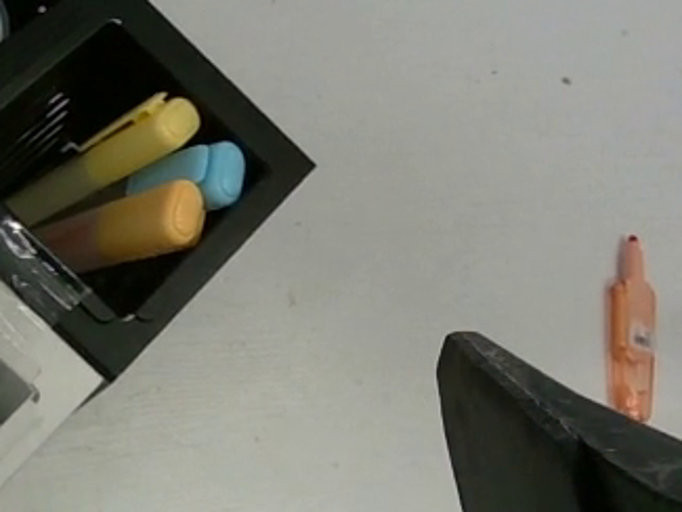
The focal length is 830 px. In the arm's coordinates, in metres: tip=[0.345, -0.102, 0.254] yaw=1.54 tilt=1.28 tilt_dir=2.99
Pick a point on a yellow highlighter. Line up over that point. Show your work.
Yellow highlighter: pixel (160, 126)
Where the gripper would land: (33, 477)
Offset right in the image ≈ 0.013 m
Offset up in the image ≈ 0.100 m
Image right, in the arm's axes = (cos(yaw), sin(yaw)) = (cos(1.54), sin(1.54)) = (0.031, 1.000)
Image up, in the arm's axes = (-sin(yaw), cos(yaw)) = (-1.000, 0.031)
Move = offset right × image right + offset up × image up = 0.013 × (0.031, 1.000) + 0.100 × (-1.000, 0.031) = (-0.100, 0.016) m
Target = tip + move = (0.345, -0.102) + (-0.100, 0.016) = (0.245, -0.086) m
Distance to move = √((-0.100)² + 0.016²) = 0.101 m
Lined up to begin with (within 0.02 m)? 0.101 ≥ 0.02, so no
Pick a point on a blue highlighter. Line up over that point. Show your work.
Blue highlighter: pixel (217, 164)
Where the gripper would land: (33, 477)
Offset right in the image ≈ 0.034 m
Offset up in the image ≈ 0.091 m
Image right, in the arm's axes = (cos(yaw), sin(yaw)) = (cos(1.54), sin(1.54)) = (0.031, 1.000)
Image up, in the arm's axes = (-sin(yaw), cos(yaw)) = (-1.000, 0.031)
Move = offset right × image right + offset up × image up = 0.034 × (0.031, 1.000) + 0.091 × (-1.000, 0.031) = (-0.090, 0.037) m
Target = tip + move = (0.345, -0.102) + (-0.090, 0.037) = (0.255, -0.065) m
Distance to move = √((-0.090)² + 0.037²) = 0.097 m
Lined up to begin with (within 0.02 m)? 0.097 ≥ 0.02, so no
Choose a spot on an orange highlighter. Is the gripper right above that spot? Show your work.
Orange highlighter: pixel (630, 351)
Where the gripper would land: (33, 477)
Offset right in the image ≈ 0.323 m
Offset up in the image ≈ 0.081 m
Image right, in the arm's axes = (cos(yaw), sin(yaw)) = (cos(1.54), sin(1.54)) = (0.031, 1.000)
Image up, in the arm's axes = (-sin(yaw), cos(yaw)) = (-1.000, 0.031)
Move = offset right × image right + offset up × image up = 0.323 × (0.031, 1.000) + 0.081 × (-1.000, 0.031) = (-0.071, 0.326) m
Target = tip + move = (0.345, -0.102) + (-0.071, 0.326) = (0.274, 0.224) m
Distance to move = √((-0.071)² + 0.326²) = 0.334 m
Lined up (within 0.02 m)? 0.334 ≥ 0.02, so no
